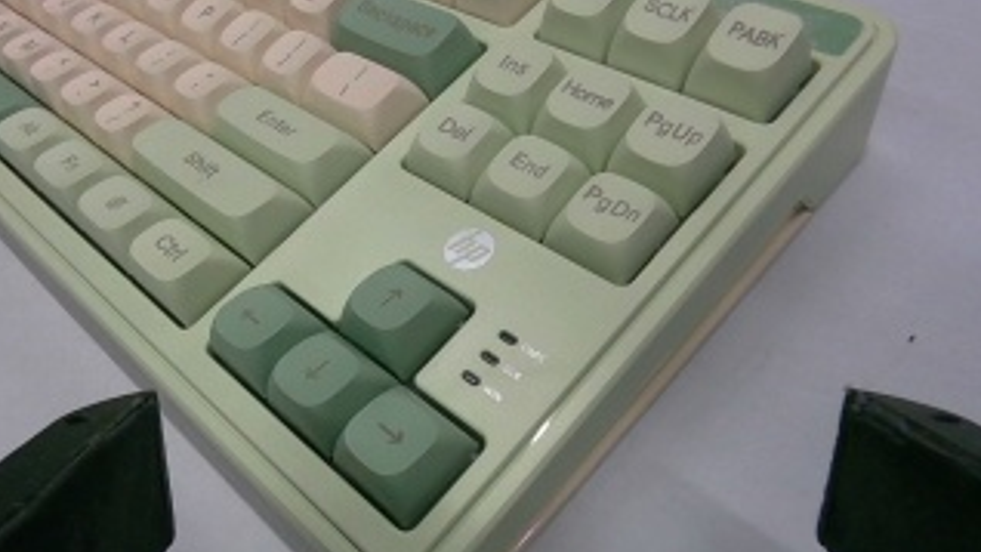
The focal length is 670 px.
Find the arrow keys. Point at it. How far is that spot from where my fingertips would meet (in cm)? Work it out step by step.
Where the fingertips would meet: pixel (483, 405), depth ≈ 11.2 cm
Arrow keys: pixel (350, 368), depth ≈ 11.5 cm
Ahead = object depth - fingertip depth = 11.5 - 11.2 = 0.3 cm
Right of the fingertips ≈ -2.3 cm
Down from the fingertips ≈ -0.6 cm
Straight-line distance = √(ahead² + right² + down²) = √(0.3² + (-2.3)² + (-0.6)²) = 2.4 cm
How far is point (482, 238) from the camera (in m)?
0.13
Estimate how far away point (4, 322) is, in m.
0.17
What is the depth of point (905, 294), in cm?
13.7
